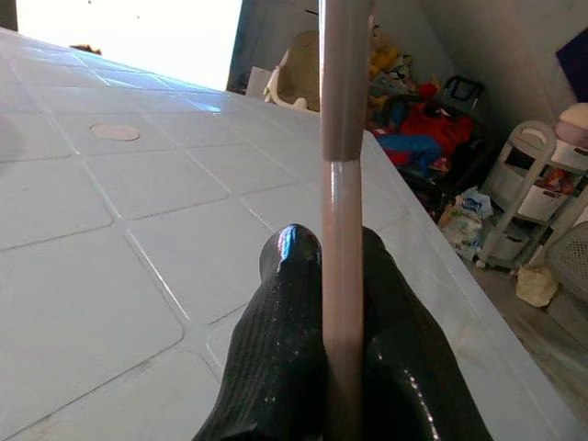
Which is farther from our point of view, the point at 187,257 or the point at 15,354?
the point at 187,257

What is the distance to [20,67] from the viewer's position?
0.485 metres

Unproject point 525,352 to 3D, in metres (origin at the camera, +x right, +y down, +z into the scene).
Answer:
(0.183, 0.105, 0.290)

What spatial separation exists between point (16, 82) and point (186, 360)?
1.410 ft

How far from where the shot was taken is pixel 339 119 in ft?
0.214

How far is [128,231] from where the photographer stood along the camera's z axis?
249 mm

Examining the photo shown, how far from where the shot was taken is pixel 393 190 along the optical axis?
508 millimetres

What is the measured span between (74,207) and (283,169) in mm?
241

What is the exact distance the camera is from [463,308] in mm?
309

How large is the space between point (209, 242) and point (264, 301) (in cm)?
21.3

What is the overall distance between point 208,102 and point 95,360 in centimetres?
51.5

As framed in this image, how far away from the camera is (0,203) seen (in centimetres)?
23.2

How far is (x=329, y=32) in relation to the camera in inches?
2.50

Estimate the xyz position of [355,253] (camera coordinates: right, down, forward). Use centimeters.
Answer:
(1.0, 0.6, 6.2)

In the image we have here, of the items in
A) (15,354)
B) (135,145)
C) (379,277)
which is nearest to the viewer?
(379,277)

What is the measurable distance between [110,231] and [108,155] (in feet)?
0.396

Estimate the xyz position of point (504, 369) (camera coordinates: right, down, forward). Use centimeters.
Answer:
(14.9, 10.6, 25.9)

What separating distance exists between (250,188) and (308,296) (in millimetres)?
310

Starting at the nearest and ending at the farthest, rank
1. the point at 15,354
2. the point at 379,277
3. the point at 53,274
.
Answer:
1. the point at 379,277
2. the point at 15,354
3. the point at 53,274

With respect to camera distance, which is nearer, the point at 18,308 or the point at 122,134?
the point at 18,308

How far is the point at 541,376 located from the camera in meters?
0.272

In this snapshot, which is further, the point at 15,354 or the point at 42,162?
the point at 42,162

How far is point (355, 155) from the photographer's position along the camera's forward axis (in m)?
0.066
